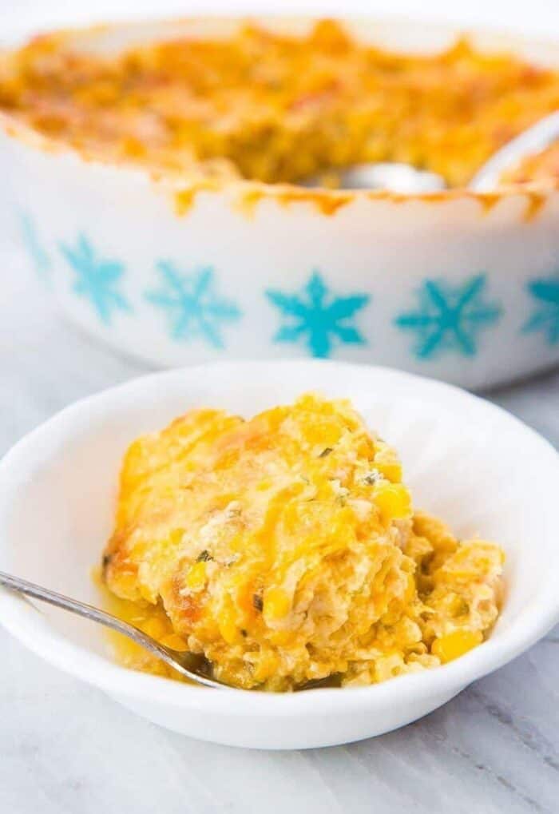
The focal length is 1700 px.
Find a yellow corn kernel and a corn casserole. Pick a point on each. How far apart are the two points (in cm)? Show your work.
Yellow corn kernel: at (456, 644), depth ≈ 38.3 cm
Corn casserole: at (291, 551), depth ≈ 37.9 cm
Difference across the image ≈ 4.3 cm
Depth difference = 38.3 - 37.9 = 0.4 cm
Total distance = √(difference across the image² + depth difference²) = √(4.3² + 0.4²) = 4.3 cm
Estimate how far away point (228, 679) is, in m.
0.385
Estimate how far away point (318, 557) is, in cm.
37.6
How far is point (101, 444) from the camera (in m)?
0.451
